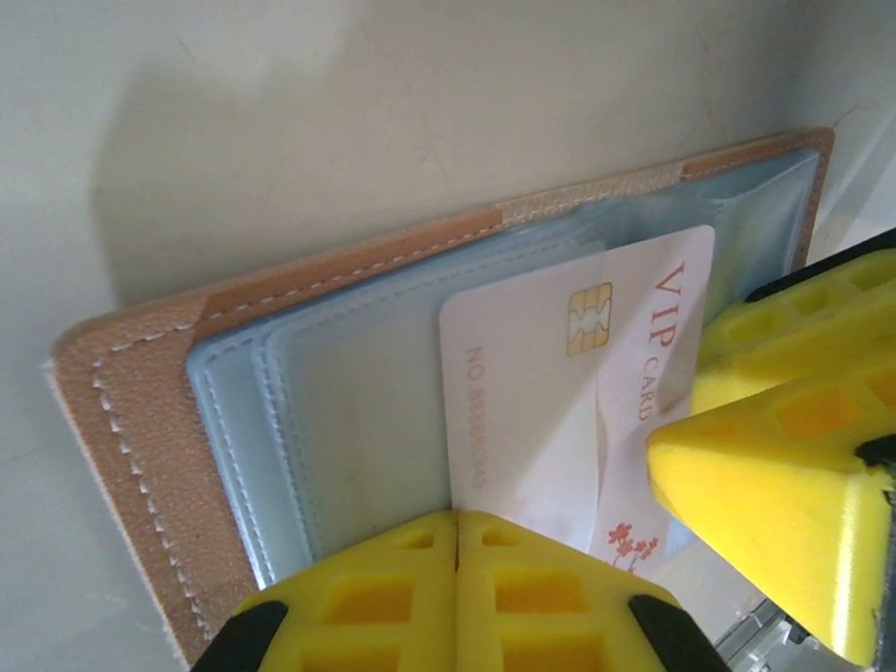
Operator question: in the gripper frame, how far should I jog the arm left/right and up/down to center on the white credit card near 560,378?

0.017 m right and 0.025 m up

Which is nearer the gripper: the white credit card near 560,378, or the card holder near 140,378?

white credit card

